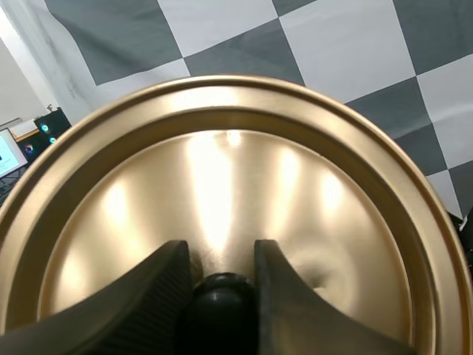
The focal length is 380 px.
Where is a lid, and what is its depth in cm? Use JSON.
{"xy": [216, 162], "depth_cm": 14.8}
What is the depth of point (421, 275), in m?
0.136
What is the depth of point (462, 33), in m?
0.535
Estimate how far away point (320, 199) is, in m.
0.146
